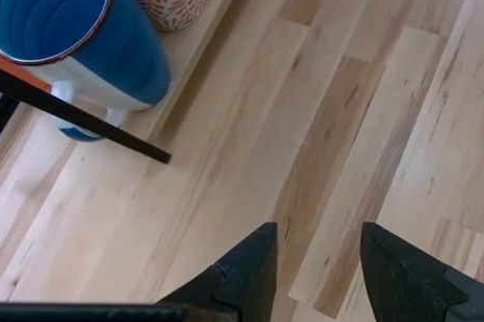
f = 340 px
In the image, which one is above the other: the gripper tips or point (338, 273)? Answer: the gripper tips
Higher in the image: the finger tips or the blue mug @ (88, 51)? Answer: the blue mug @ (88, 51)
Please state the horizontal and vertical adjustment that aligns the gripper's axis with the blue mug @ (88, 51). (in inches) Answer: left by 5.3 inches, up by 2.3 inches
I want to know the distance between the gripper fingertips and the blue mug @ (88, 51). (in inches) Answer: 7.6 inches
